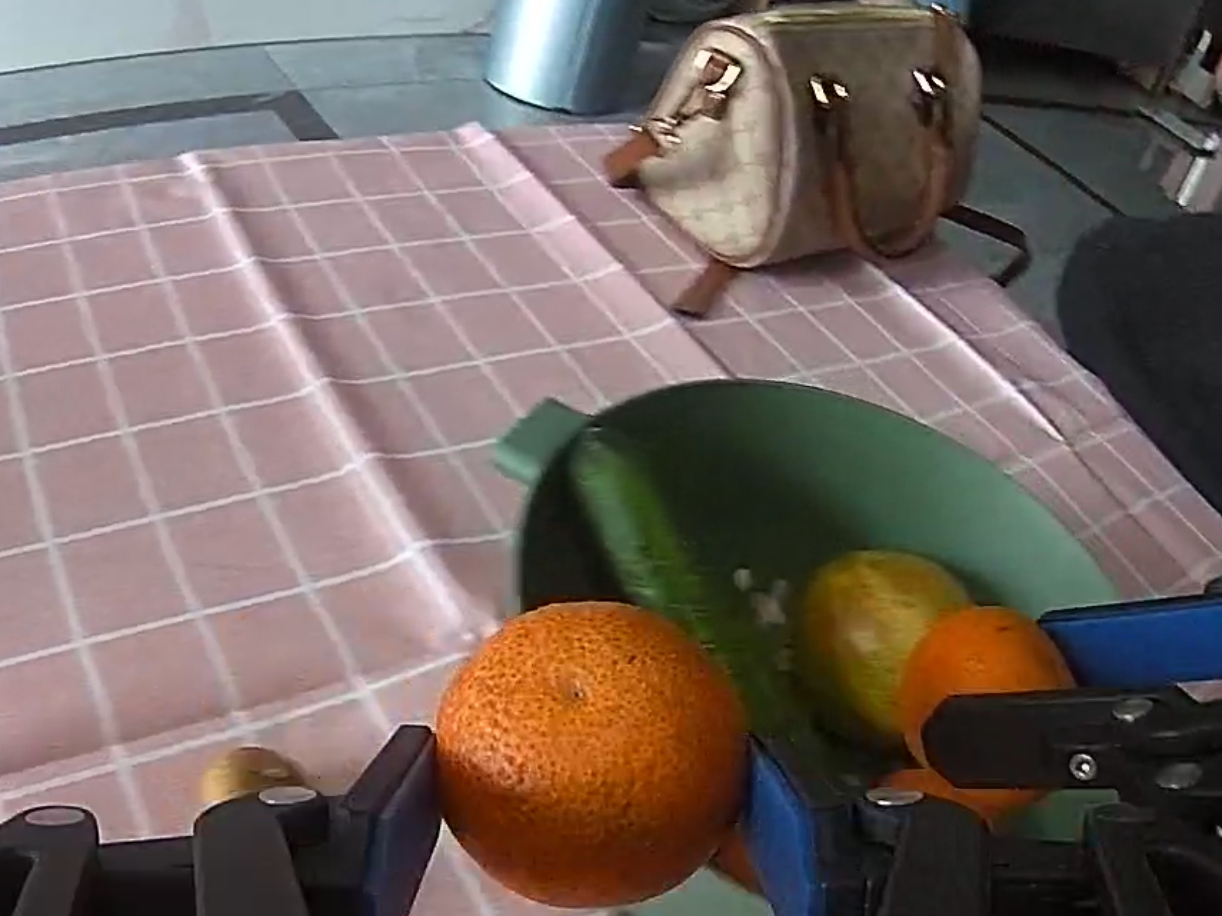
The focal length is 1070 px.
After turning this image 90 degrees to the left, is the beige handbag in the bottom or top half?
top
If you slide a card upward over the picture from the bottom, which of the orange located at <590, 733> or the beige handbag disappears later?
the beige handbag
After turning the image a quarter turn clockwise, would the orange located at <590, 733> sit above or below the beige handbag?
above
If the items were numbered upward starting from the bottom of the picture, which of the beige handbag or the orange located at <590, 733> gets the larger number?
the beige handbag
